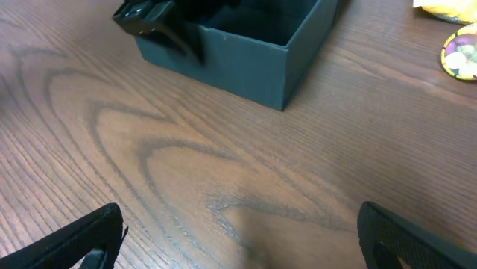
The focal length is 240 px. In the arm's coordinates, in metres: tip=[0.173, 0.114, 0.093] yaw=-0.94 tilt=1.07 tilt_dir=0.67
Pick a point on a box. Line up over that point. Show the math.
Box: pixel (269, 71)
Spot straight below the gripper: (248, 265)
Offset right in the image ≈ 0.026 m
Offset up in the image ≈ 0.153 m
Image right, in the arm's axes = (cos(yaw), sin(yaw)) = (cos(-0.94), sin(-0.94)) = (0.590, -0.808)
Image up, in the arm's axes = (-sin(yaw), cos(yaw)) = (0.808, 0.590)
Move = offset right * image right + offset up * image up = 0.026 * (0.590, -0.808) + 0.153 * (0.808, 0.590) = (0.139, 0.069) m
Target = tip + move = (0.173, 0.114) + (0.139, 0.069) = (0.312, 0.183) m
Distance to move = sqrt(0.139^2 + 0.069^2) = 0.155 m
Lined up to begin with (within 0.02 m)? 0.155 >= 0.02, so no
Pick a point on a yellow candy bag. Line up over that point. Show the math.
Yellow candy bag: pixel (451, 12)
Spot straight below the gripper: (248, 265)
Offset right in the image ≈ 0.265 m
Offset up in the image ≈ 0.276 m
Image right, in the arm's axes = (cos(yaw), sin(yaw)) = (cos(-0.94), sin(-0.94)) = (0.590, -0.808)
Image up, in the arm's axes = (-sin(yaw), cos(yaw)) = (0.808, 0.590)
Move = offset right * image right + offset up * image up = 0.265 * (0.590, -0.808) + 0.276 * (0.808, 0.590) = (0.379, -0.051) m
Target = tip + move = (0.173, 0.114) + (0.379, -0.051) = (0.552, 0.063) m
Distance to move = sqrt(0.379^2 + (-0.051)^2) = 0.382 m
Lined up to begin with (within 0.02 m)? 0.382 >= 0.02, so no
